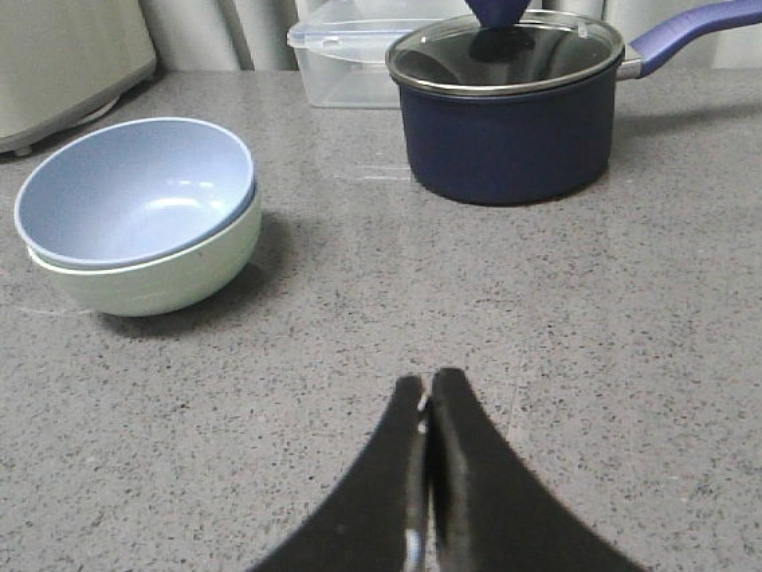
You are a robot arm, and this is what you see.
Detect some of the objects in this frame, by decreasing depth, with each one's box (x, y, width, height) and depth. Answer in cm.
- light blue bowl: [15, 117, 240, 153]; 43.9 cm
- light green bowl: [28, 192, 234, 125]; 36.4 cm

